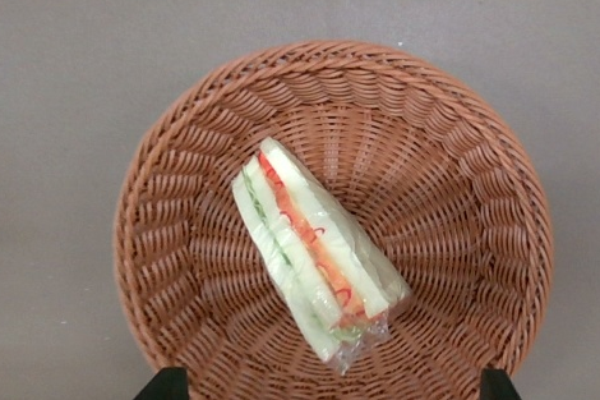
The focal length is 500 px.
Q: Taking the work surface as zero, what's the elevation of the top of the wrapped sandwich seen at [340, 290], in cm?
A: 13.0 cm.
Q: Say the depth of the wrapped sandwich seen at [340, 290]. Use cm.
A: 26.3 cm.
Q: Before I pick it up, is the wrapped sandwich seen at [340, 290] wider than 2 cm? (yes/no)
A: Yes.
